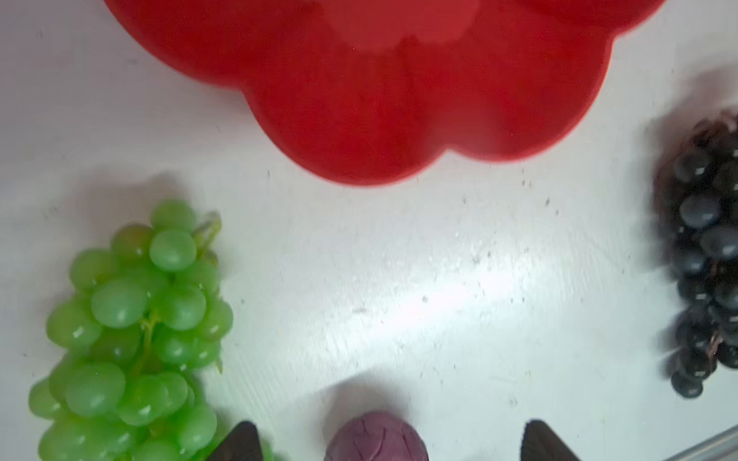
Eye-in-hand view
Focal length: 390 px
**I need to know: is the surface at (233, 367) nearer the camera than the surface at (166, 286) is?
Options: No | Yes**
No

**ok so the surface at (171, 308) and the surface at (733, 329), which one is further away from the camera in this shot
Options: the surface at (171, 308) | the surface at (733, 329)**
the surface at (733, 329)

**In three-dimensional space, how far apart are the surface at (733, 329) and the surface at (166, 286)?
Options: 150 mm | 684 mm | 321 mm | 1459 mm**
321 mm

